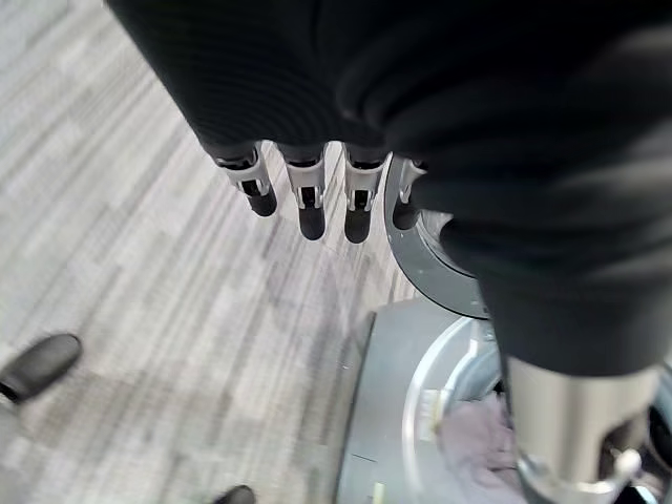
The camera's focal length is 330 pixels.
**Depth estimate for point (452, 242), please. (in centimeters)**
6.4 cm

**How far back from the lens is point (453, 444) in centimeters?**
53.1 cm

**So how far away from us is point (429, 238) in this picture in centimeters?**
59.1 cm

